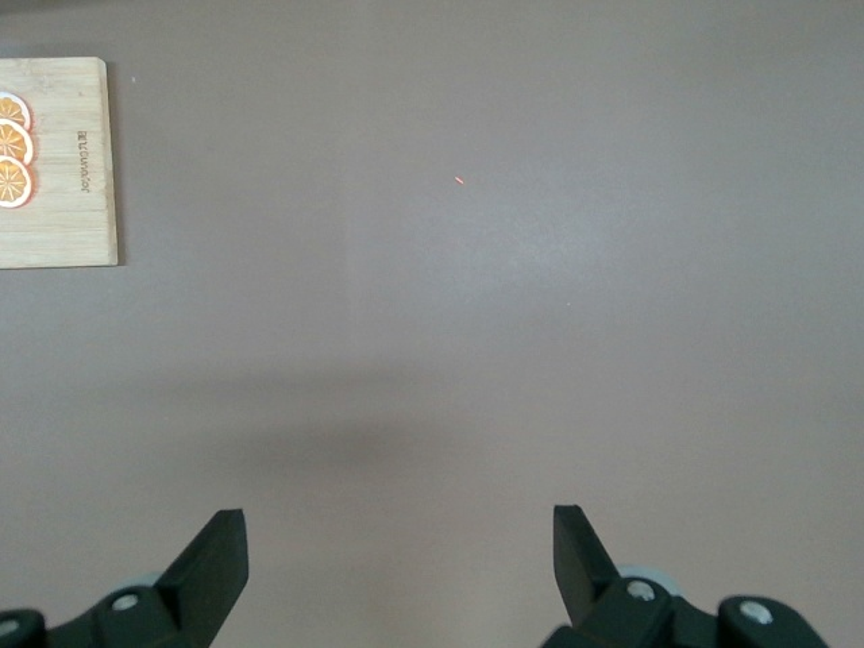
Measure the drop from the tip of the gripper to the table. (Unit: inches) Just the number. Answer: 18.4
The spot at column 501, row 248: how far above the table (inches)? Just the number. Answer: 0.0
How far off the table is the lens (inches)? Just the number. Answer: 24.6
